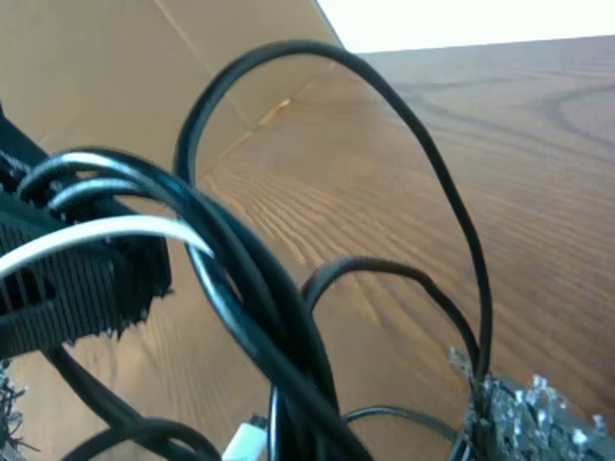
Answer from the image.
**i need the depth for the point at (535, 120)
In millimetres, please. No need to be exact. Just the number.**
486

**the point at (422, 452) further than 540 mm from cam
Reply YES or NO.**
NO

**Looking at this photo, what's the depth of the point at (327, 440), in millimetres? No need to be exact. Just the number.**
87

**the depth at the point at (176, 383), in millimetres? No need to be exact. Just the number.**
482

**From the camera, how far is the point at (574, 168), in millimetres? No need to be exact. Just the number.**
415

